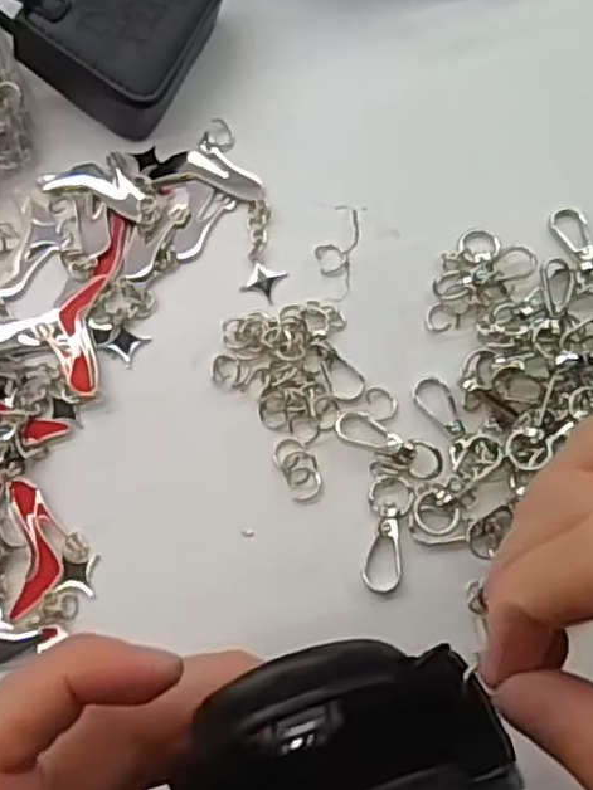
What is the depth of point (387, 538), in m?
0.28
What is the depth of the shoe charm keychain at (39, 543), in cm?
28.7
